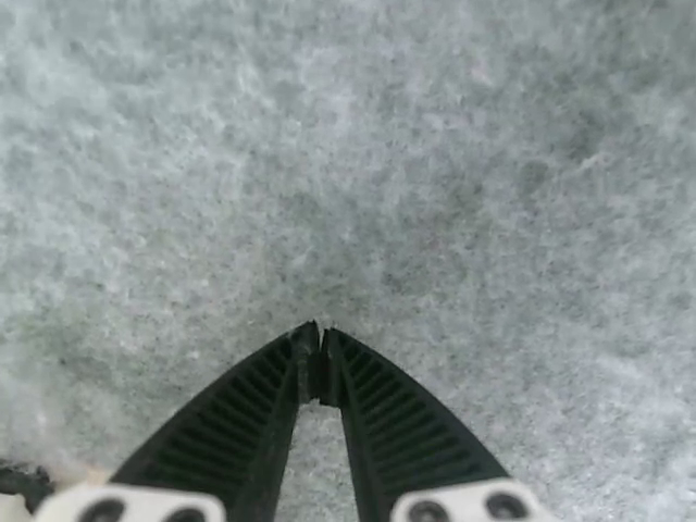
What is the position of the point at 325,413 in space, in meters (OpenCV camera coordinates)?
(-0.005, 0.043, 0.135)

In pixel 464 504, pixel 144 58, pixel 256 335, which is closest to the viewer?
pixel 464 504

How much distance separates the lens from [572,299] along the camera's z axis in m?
0.13

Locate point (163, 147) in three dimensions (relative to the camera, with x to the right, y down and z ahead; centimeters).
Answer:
(-4.0, -2.4, 10.9)

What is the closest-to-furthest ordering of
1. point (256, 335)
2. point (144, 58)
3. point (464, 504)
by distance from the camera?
point (464, 504), point (144, 58), point (256, 335)

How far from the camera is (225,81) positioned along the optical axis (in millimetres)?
105

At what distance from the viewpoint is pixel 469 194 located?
0.12m

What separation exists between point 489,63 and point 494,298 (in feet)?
0.19

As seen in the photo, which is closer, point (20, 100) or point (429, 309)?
point (20, 100)

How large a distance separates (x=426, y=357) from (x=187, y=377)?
0.06m

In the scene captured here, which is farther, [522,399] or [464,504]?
[522,399]

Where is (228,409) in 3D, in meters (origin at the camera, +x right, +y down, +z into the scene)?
(-0.022, 0.029, 0.093)

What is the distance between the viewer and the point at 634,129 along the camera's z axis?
11.5cm

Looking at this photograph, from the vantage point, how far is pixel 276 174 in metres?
0.11

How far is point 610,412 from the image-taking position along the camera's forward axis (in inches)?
5.58

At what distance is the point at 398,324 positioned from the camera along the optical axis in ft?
0.42

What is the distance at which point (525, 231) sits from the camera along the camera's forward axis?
0.12m

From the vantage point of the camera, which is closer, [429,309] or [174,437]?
[174,437]

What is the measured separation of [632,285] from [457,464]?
3.02 inches

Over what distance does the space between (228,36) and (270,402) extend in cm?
7.5

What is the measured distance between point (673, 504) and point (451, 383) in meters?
0.09

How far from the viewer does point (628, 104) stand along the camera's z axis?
11.3 centimetres

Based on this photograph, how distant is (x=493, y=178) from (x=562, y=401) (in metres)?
0.07
